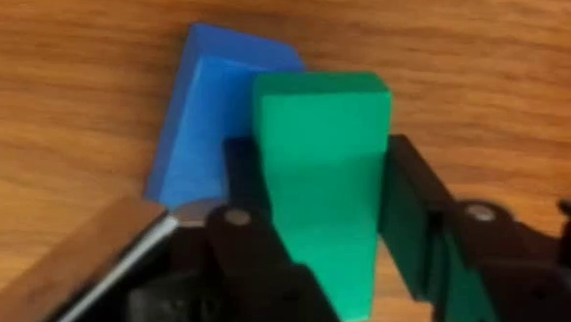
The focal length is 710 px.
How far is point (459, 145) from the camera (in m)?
0.220
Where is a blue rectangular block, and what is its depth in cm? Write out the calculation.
Pixel: (205, 121)
Endpoints: (206, 199), (250, 34)
Apparent size = sqrt((250 - 206)**2 + (199 - 34)**2) = 171 px
True size ~ 4.5 cm
Depth = focal length * true size / apparent size = 710 * 4.5 / 171 = 18.7 cm
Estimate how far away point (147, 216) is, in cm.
12.3
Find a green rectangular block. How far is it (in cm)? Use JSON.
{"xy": [322, 194], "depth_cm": 16.7}
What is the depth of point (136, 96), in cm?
20.8
